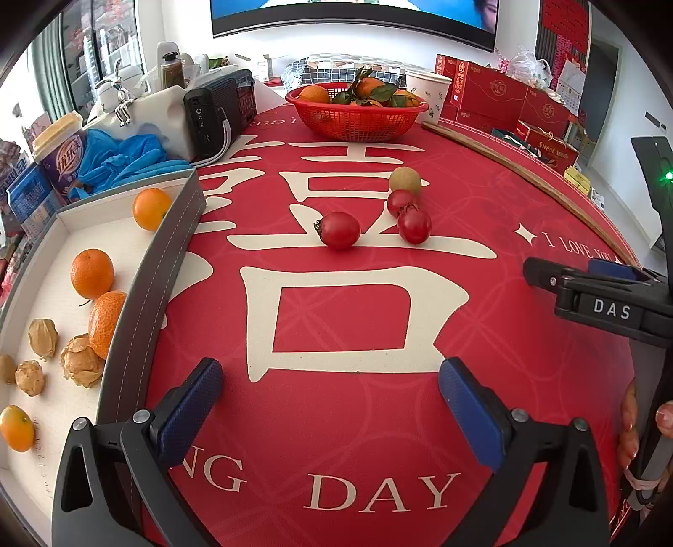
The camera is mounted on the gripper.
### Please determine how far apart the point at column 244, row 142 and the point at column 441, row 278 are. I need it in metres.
About 0.273 m, straight-line.

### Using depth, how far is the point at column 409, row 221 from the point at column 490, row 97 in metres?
They're about 1.416 m apart.

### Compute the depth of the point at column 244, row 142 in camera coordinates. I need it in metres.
I'd say 0.268 m.

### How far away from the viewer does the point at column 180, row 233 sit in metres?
That's 0.147 m.

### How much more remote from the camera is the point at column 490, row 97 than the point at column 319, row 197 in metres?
The point at column 490, row 97 is 0.673 m farther back.

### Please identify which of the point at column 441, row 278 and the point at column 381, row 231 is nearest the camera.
The point at column 441, row 278 is nearer the lens.

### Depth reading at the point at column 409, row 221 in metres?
I'd say 0.147 m.

